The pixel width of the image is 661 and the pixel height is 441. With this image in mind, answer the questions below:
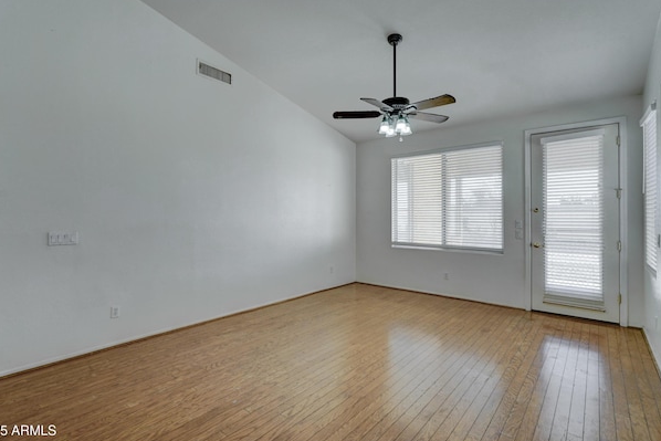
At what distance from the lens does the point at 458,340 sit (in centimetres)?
369

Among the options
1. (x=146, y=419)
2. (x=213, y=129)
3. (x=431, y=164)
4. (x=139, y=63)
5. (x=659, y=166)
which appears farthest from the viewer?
(x=431, y=164)

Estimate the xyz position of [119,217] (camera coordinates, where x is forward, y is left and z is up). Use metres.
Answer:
(3.56, 2.22, 0.04)

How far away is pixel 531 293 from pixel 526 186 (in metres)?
1.50

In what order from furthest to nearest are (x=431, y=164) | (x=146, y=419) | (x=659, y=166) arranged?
1. (x=431, y=164)
2. (x=659, y=166)
3. (x=146, y=419)

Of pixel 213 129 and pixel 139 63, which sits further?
pixel 213 129

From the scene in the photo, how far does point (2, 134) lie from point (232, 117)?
236 centimetres

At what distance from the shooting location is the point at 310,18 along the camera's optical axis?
344 cm

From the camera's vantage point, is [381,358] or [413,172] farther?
[413,172]

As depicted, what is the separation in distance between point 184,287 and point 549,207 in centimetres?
486

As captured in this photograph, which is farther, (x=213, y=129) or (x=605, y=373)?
(x=213, y=129)

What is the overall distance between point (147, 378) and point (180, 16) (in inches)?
148

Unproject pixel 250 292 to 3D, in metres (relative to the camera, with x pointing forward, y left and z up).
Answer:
(4.87, 1.15, -1.03)

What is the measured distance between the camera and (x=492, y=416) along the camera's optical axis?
7.57 ft

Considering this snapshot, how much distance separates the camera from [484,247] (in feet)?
17.0

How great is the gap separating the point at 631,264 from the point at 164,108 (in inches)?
228

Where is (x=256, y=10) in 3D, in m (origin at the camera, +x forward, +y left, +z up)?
(3.48, 0.76, 2.18)

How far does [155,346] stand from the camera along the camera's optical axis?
140 inches

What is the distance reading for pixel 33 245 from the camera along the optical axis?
9.98 feet

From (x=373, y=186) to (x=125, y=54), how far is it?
437 centimetres

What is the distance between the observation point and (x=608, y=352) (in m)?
3.37

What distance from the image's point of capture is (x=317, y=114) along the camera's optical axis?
5754 mm

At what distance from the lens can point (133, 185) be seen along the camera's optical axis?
12.0 feet
